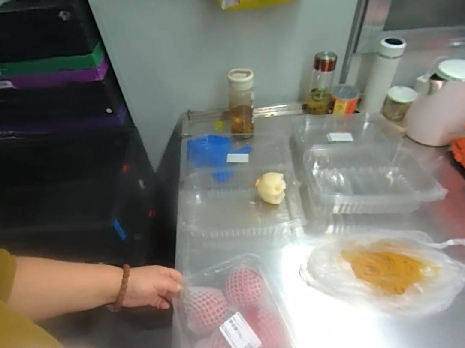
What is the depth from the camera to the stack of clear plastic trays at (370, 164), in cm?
76.8
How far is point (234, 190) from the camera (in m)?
0.726
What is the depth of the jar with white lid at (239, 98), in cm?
84.7
